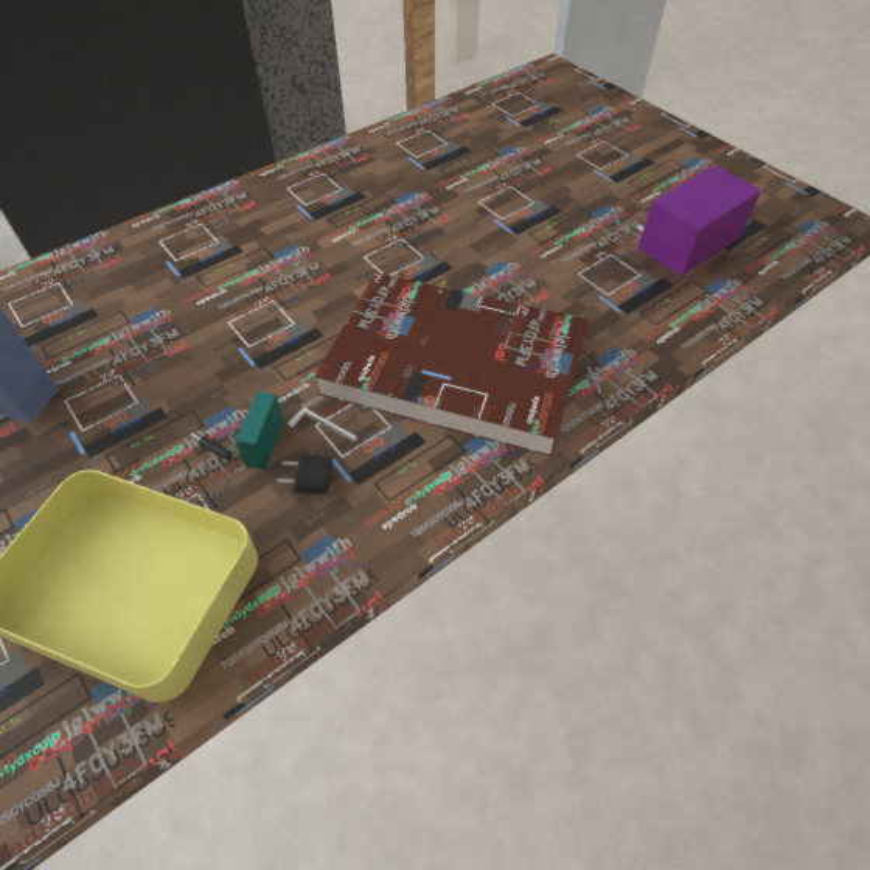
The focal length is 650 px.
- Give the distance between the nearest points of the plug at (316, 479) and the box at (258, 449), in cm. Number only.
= 1.6
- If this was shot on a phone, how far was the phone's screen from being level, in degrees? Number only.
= 36
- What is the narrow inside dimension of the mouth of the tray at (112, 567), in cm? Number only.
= 13.7
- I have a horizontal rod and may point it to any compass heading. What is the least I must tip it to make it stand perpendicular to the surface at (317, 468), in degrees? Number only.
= 90
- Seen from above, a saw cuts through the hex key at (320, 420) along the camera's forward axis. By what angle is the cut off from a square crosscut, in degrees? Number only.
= 33
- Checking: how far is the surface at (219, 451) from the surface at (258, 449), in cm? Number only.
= 5.0
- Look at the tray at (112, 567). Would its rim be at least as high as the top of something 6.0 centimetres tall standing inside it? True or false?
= false
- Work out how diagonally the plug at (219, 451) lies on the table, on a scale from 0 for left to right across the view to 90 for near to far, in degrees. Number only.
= 32
